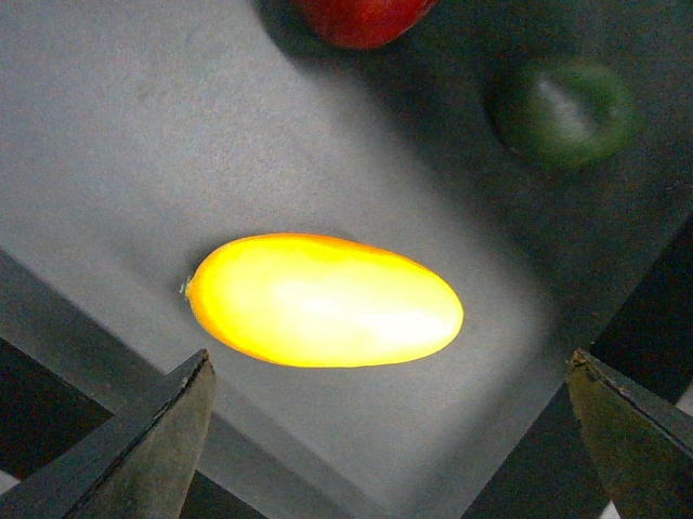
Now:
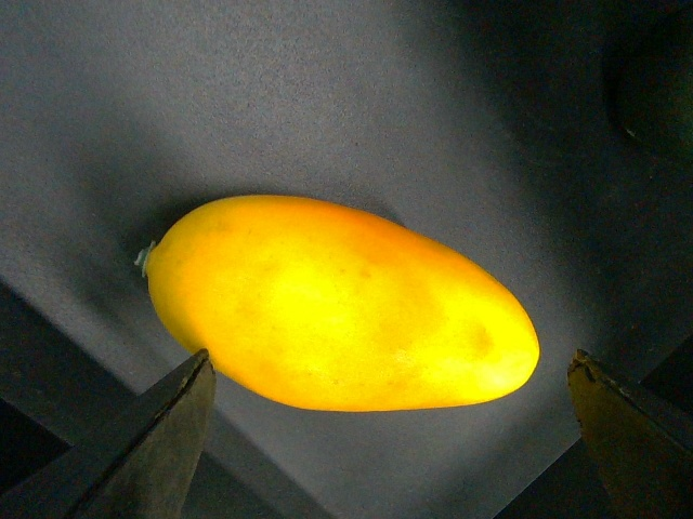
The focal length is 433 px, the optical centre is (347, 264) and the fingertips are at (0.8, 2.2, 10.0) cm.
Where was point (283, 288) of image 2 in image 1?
[276, 291]
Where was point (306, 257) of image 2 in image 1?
[285, 268]
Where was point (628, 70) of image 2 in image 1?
[496, 110]
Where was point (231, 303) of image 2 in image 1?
[245, 307]
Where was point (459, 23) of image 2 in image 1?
[370, 101]
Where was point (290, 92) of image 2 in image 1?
[263, 167]
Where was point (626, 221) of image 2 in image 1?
[537, 215]
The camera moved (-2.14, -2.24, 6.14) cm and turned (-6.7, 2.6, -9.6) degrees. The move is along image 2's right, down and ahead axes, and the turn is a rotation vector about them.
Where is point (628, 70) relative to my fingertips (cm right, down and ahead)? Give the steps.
Match in image 1: (496, 110)
Lens distortion: small
Corrected for the turn = (496, 110) rotated by (6.7, -2.6, 9.6) degrees = (509, 80)
Disparity in x = 509 - 628 = -119 px
Pixels from centre = 509 - 347 = 162 px
Depth = (focal length * move right - pixels from centre * move ahead) / disparity = (433 * (-2.14) - 162 * 6.14) / (-119) = (-926.62 - 994.68) / (-119) = -1921.3 / (-119) = 16.1 cm
Right of the camera: about 10.6 cm
Down from the camera: about -7.3 cm
From the fingertips = (right, down, depth) - fingertips = (10.6, -7.3, 16.1) - (0.8, 2.2, 10.0) = (9.8, -9.5, 6.1) cm
Would the fingertips close on that exact spot? no
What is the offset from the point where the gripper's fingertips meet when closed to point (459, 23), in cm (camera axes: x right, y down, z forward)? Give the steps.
Match in image 1: (370, 101)
Lens distortion: small
Corrected for the turn = (370, 101) rotated by (6.7, -2.6, 9.6) degrees = (384, 46)
Disparity in x = 384 - 459 = -75 px
Pixels from centre = 384 - 347 = 37 px
Depth = (focal length * move right - pixels from centre * move ahead) / disparity = (433 * (-2.14) - 37 * 6.14) / (-75) = (-926.62 - 227.18) / (-75) = -1153.8 / (-75) = 15.4 cm
Right of the camera: about 4.0 cm
Down from the camera: about -8.8 cm
From the fingertips = (right, down, depth) - fingertips = (4.0, -8.8, 15.4) - (0.8, 2.2, 10.0) = (3.2, -11.0, 5.4) cm
Would the fingertips close on that exact spot? no
